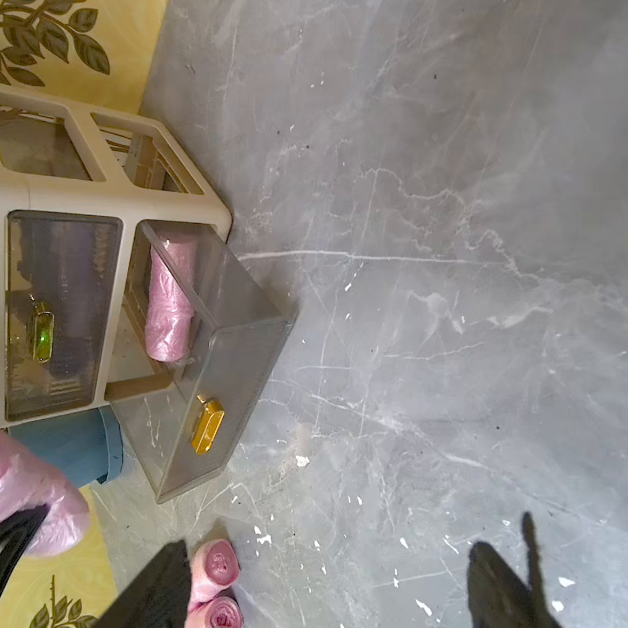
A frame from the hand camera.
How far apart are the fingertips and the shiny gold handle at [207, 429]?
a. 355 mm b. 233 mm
b
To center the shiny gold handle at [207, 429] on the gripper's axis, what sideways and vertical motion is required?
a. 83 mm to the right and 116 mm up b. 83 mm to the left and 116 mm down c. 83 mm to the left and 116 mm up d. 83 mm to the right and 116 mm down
b
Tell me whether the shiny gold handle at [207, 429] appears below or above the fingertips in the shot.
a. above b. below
a
